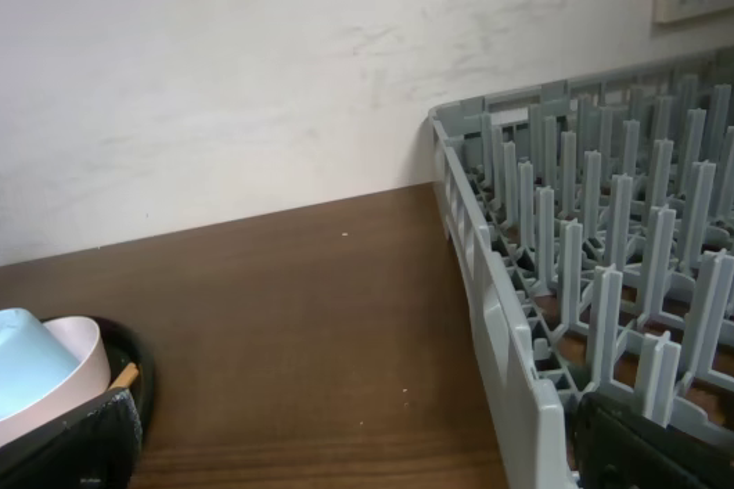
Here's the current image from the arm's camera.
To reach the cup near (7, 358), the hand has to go left.
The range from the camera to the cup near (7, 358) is 12.7 inches.
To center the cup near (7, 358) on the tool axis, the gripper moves 9.8 inches left and 5.3 inches down.
